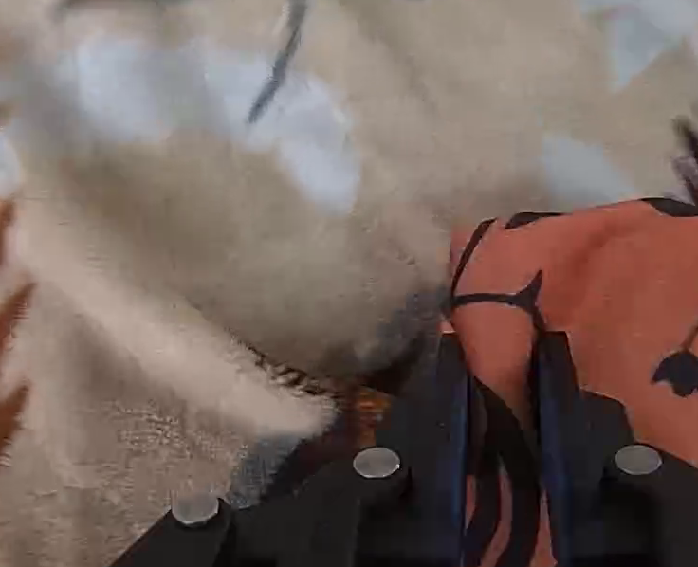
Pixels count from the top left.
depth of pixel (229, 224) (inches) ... 6
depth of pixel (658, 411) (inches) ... 4
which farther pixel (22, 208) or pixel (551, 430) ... pixel (22, 208)
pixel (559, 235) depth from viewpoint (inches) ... 5
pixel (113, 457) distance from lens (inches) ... 5
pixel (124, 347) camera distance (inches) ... 5
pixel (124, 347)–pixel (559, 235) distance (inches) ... 4
